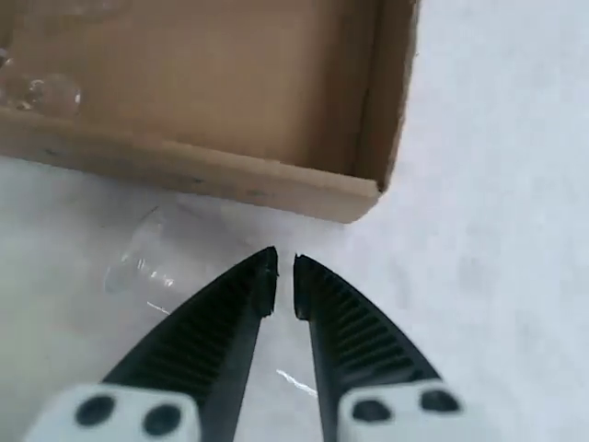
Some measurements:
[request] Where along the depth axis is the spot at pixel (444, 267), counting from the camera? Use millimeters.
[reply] Approx. 162 millimeters.
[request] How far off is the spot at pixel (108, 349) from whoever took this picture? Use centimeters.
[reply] Approx. 15.6 centimeters.
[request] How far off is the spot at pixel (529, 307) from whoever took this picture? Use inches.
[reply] Approx. 6.3 inches.
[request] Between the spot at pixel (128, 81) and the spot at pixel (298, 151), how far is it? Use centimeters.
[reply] Approx. 7.7 centimeters.
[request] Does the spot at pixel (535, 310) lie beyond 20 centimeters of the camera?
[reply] Nope.
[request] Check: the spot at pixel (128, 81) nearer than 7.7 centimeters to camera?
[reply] Nope.
